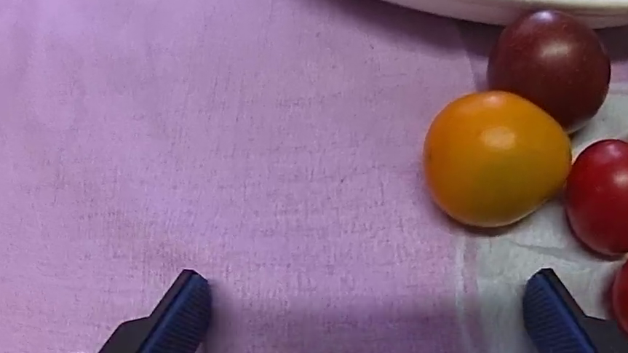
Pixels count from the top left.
If the gripper is at the image centre, which way, right or left, must it move in the image to get away from the orange fruit at <495, 156>?
A. left
B. right
=> A.
To move the orange fruit at <495, 156> farther from the frame's centre, would a left or right pan of the camera help?
A. left
B. right
=> A.
